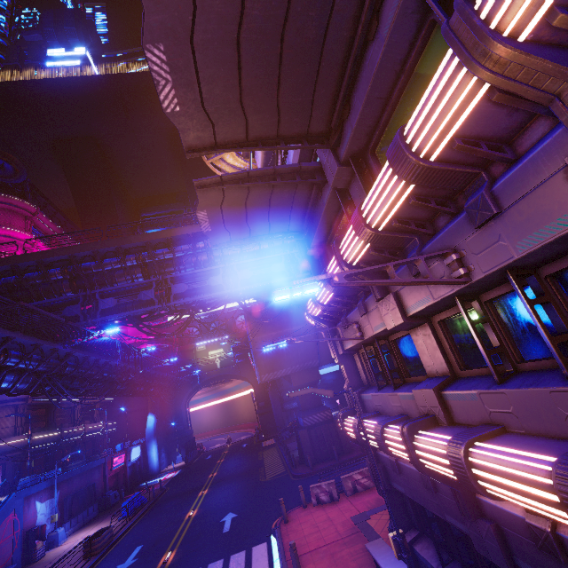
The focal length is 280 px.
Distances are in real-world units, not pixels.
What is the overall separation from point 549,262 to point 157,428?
169 feet

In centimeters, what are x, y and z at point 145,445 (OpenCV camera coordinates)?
(-2126, 2479, 4347)

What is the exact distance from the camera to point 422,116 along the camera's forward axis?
3803 millimetres

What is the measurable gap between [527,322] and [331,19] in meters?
6.63

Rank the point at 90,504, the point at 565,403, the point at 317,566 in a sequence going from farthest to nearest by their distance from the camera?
the point at 90,504
the point at 317,566
the point at 565,403

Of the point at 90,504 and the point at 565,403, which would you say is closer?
the point at 565,403

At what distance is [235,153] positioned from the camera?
21.9m

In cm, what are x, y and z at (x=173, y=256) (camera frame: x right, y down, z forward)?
(-831, -210, 2136)

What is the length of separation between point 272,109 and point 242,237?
5.85 m

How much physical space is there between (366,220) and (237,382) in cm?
6571

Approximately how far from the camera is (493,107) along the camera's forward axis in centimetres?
336

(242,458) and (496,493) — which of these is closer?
(496,493)

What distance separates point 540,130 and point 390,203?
2.11 meters

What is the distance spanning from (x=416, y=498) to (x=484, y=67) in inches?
392

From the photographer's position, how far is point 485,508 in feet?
17.9

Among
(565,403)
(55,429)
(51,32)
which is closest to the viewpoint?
(565,403)

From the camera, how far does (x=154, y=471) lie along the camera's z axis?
4059cm

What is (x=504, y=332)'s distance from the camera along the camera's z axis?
498 cm

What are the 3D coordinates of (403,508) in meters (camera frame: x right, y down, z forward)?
(4.12, 7.74, 9.81)

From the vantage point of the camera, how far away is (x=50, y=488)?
23312 mm

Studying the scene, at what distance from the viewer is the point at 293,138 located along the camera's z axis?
798cm

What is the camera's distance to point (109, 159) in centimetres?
6881

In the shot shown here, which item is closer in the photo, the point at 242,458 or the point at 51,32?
the point at 242,458
